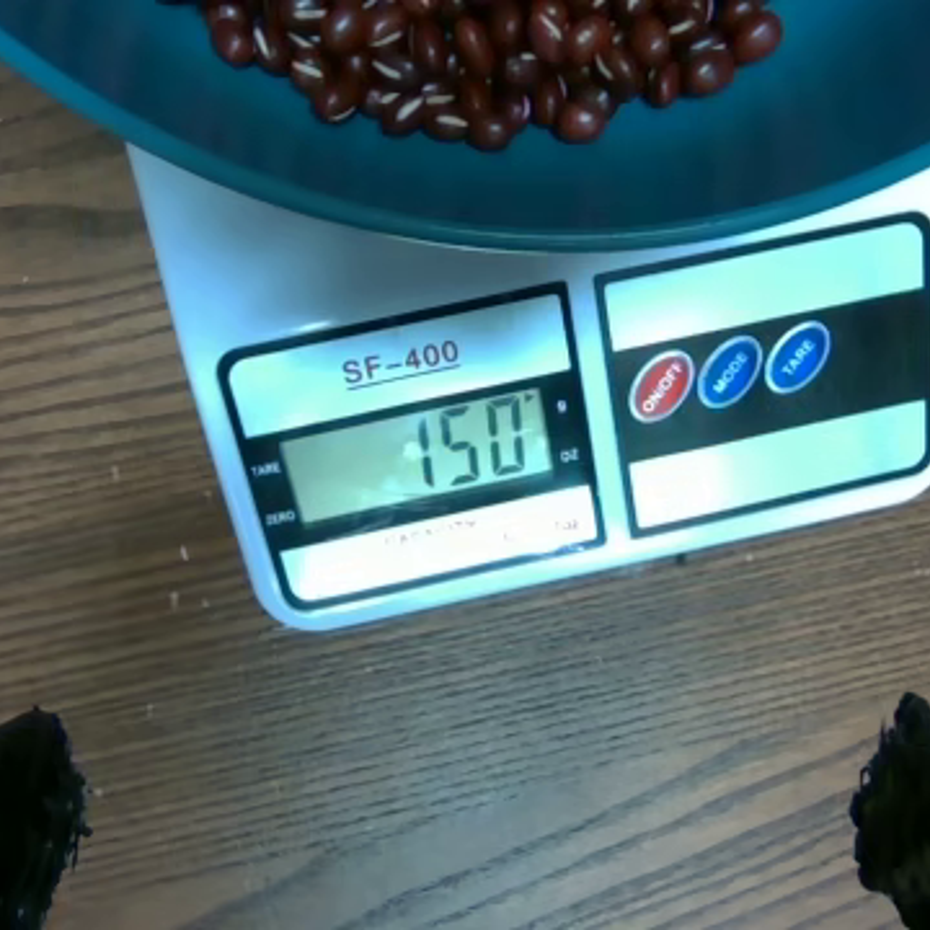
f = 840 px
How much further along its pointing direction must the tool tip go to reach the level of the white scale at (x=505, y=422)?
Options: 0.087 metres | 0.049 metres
0.087 metres
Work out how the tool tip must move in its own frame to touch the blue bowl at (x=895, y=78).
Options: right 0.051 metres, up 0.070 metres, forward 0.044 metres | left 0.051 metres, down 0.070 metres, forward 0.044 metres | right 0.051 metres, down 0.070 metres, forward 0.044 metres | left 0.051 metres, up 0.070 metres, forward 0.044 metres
right 0.051 metres, up 0.070 metres, forward 0.044 metres
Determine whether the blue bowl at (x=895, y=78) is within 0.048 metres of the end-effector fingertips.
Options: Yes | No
No
